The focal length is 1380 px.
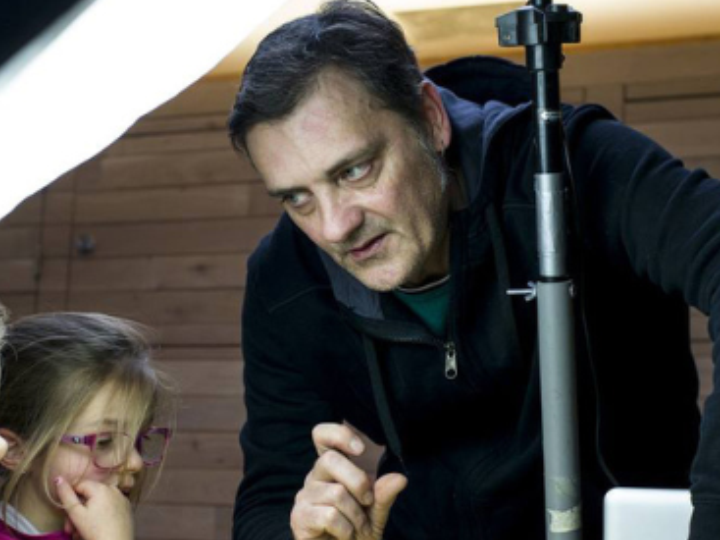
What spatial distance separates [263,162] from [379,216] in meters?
0.15

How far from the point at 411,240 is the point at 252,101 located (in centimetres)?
23

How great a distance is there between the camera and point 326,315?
5.47ft

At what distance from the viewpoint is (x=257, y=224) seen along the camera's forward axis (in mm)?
4530

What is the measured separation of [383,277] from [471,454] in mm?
257

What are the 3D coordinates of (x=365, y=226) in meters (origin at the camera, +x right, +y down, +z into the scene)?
(0.01, -0.05, 1.49)

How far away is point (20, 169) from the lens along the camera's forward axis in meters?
0.42

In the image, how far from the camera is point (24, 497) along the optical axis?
1.61 meters

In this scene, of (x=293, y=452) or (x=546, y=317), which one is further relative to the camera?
(x=293, y=452)

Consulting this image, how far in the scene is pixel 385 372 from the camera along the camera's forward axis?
1.63 meters

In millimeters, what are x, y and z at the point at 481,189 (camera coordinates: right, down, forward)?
(136, -90, 1553)

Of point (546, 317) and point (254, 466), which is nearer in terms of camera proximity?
point (546, 317)

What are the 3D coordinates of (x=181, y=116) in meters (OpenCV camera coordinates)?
(-0.61, -0.53, 4.73)

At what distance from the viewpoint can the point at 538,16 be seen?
3.55ft

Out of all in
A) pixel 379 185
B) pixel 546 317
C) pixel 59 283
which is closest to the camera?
pixel 546 317

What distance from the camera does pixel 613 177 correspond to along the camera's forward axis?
148cm

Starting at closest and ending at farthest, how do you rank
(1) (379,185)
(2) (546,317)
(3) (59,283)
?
1. (2) (546,317)
2. (1) (379,185)
3. (3) (59,283)

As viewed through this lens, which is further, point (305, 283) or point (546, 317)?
point (305, 283)

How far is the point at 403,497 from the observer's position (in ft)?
5.58

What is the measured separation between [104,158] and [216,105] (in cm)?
46

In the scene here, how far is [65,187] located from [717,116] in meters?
2.21

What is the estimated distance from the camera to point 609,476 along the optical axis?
1428mm

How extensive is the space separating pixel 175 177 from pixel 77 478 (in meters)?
3.17
